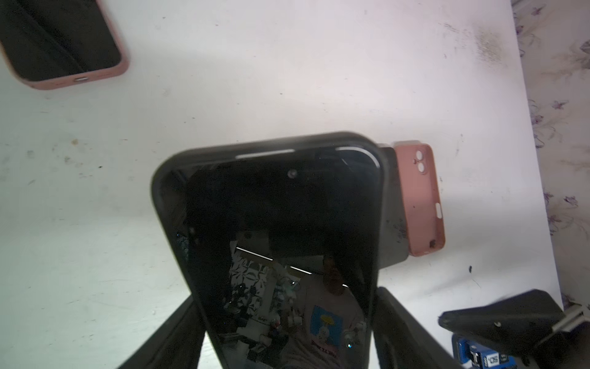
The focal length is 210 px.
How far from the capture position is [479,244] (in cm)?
36.0

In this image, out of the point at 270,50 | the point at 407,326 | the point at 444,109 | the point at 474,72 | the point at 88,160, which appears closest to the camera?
the point at 407,326

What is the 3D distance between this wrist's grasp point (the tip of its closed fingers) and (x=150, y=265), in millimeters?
148

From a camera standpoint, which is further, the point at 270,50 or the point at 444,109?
the point at 444,109

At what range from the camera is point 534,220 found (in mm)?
442

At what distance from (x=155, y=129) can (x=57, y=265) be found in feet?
0.400

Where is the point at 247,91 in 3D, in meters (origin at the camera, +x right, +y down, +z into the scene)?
(-0.049, -0.095, 0.232)

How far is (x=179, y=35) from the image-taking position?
21.1 cm

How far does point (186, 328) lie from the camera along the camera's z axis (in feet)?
0.245

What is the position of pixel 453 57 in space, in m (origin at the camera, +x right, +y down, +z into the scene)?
(0.309, -0.222, 0.394)

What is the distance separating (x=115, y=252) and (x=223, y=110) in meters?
0.153

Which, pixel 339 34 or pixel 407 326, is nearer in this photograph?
pixel 407 326

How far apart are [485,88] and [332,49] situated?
0.370 meters

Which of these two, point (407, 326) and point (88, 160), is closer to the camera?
point (407, 326)

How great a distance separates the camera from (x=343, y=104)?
0.281 m

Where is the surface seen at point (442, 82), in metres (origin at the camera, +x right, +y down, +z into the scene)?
(0.271, -0.167, 0.371)

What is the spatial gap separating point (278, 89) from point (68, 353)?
284 millimetres

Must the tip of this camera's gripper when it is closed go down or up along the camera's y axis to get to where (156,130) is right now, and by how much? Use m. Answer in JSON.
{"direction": "up", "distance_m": 0.095}

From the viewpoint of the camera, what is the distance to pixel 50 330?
0.497 feet

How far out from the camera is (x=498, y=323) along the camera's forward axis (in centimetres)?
17.5

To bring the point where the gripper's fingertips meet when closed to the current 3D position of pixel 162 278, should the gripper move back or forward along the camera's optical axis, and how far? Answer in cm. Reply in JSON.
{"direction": "forward", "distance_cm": 8.5}

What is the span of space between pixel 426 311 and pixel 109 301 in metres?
0.374

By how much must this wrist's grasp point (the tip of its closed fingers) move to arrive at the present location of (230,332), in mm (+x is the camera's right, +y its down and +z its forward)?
(-21, -2, -24)

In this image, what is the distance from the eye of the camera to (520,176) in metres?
0.440

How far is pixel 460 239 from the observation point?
34.3 cm

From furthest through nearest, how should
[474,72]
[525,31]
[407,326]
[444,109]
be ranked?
[525,31], [474,72], [444,109], [407,326]
